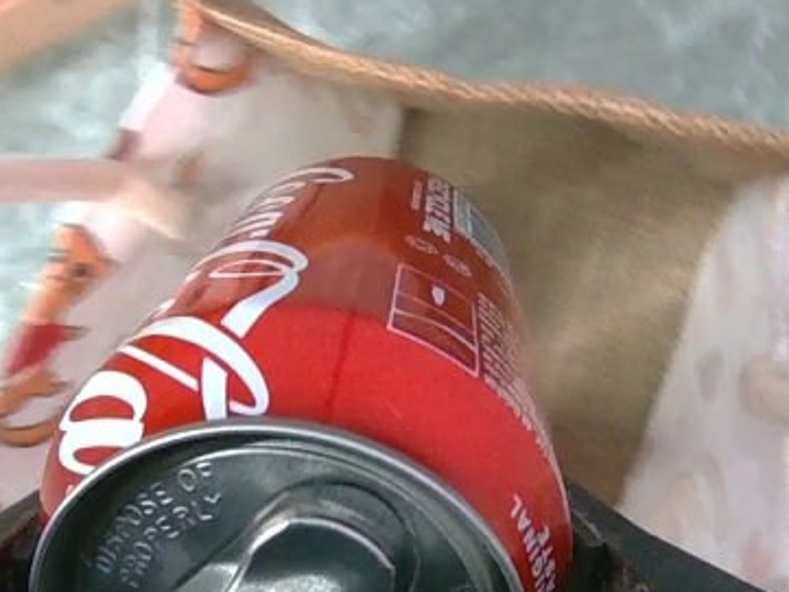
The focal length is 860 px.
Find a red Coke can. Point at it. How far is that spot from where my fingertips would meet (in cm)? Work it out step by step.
Where the fingertips would meet: pixel (341, 469), depth ≈ 14.9 cm
Red Coke can: pixel (302, 564), depth ≈ 9.1 cm
Ahead = object depth - fingertip depth = 9.1 - 14.9 = -5.8 cm
Right of the fingertips ≈ -0.3 cm
Down from the fingertips ≈ 0.4 cm
Distance = √(ahead² + right² + down²) = √((-5.8)² + (-0.3)² + 0.4²) = 5.8 cm
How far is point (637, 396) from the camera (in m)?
0.297
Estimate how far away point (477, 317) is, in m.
0.113
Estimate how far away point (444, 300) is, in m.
0.111
